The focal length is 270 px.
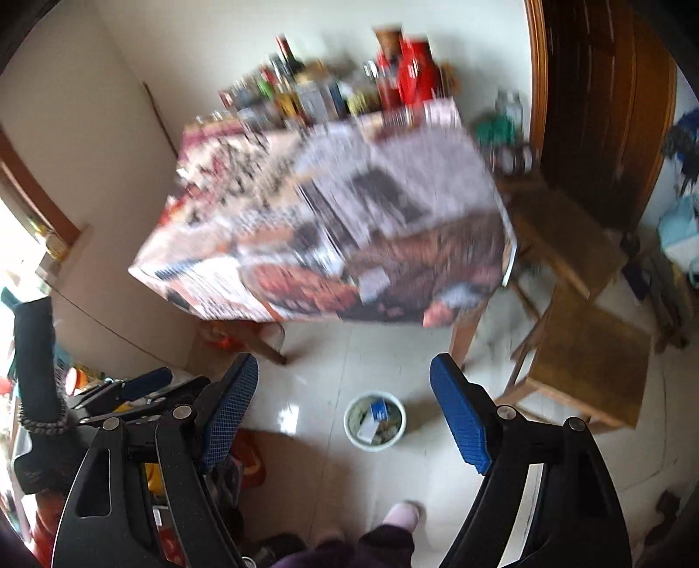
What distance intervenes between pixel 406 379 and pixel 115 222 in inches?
49.64

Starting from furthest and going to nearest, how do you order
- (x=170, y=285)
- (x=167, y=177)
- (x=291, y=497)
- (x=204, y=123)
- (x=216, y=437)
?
1. (x=167, y=177)
2. (x=291, y=497)
3. (x=204, y=123)
4. (x=170, y=285)
5. (x=216, y=437)

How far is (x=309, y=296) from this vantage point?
1.421 feet

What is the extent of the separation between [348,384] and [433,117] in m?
0.886

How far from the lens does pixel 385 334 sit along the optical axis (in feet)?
3.335

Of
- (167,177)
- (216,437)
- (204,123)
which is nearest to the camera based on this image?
(216,437)

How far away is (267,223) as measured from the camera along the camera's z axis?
41.3cm

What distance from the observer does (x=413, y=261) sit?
1.025 ft

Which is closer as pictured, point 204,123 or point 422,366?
point 204,123

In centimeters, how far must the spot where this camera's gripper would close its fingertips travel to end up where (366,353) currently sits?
89.7

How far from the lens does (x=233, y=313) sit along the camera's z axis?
57.1 cm

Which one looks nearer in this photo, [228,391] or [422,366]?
[228,391]

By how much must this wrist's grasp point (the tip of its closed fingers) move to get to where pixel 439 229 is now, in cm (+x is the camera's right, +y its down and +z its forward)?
(11.7, -10.8, 17.5)

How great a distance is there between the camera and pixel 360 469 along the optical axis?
0.765m

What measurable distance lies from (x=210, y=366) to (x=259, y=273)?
34.71 inches

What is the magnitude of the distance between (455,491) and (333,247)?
2.813ft

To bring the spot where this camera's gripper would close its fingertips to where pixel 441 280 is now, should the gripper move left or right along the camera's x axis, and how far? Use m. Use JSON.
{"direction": "right", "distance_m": 0.129}

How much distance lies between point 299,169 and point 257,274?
0.233 m

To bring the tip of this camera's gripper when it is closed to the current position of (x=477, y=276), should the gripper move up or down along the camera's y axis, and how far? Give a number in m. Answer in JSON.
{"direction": "up", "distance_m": 0.053}

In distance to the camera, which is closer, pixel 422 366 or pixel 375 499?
pixel 375 499

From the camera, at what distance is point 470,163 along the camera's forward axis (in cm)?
36.4

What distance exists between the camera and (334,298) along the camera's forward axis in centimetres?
42.5

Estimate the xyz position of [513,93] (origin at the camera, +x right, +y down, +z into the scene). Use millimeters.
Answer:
(561, -638, 564)

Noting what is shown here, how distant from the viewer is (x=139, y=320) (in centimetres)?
85.9

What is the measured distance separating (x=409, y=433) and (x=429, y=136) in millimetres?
858

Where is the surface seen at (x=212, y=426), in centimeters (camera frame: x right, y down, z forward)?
(-3.8, 4.0, 6.5)

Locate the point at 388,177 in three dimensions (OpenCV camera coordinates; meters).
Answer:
(0.074, -0.175, 0.392)
